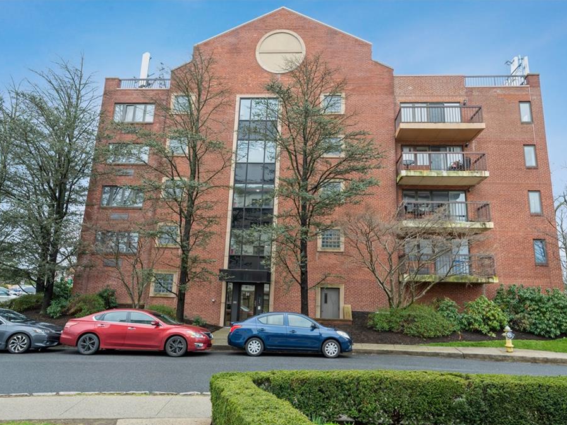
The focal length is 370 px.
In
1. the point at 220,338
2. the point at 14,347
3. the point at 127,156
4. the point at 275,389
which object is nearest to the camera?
the point at 275,389

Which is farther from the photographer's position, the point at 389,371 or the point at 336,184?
the point at 336,184

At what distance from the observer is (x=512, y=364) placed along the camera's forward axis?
11438 millimetres

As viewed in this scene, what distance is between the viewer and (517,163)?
19354 mm

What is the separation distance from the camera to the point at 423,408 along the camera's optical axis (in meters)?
5.21

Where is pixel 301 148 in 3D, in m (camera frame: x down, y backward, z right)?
(-2.89, -16.46, 0.83)

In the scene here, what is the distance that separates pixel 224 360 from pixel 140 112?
17.1 meters

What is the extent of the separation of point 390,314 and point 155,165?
1471 centimetres

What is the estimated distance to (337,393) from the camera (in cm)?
532

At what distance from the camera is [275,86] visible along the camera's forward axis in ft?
53.8

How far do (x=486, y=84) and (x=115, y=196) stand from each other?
72.4 feet

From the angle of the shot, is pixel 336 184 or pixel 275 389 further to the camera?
pixel 336 184

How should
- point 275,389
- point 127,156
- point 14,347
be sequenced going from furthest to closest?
point 127,156 > point 14,347 > point 275,389

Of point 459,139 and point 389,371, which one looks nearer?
point 389,371

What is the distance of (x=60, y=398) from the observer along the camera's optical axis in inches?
256

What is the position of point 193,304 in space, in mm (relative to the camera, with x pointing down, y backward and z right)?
(4739, -19199, -4657)

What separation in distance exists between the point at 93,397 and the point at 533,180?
21383 millimetres

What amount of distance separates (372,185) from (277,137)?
5.13 m

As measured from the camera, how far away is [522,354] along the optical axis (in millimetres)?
12370

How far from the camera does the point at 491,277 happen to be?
16944mm

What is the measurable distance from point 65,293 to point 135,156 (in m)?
8.51

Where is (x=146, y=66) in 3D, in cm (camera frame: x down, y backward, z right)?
(-964, -2467, -903)

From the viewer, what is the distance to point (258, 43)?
22016 mm
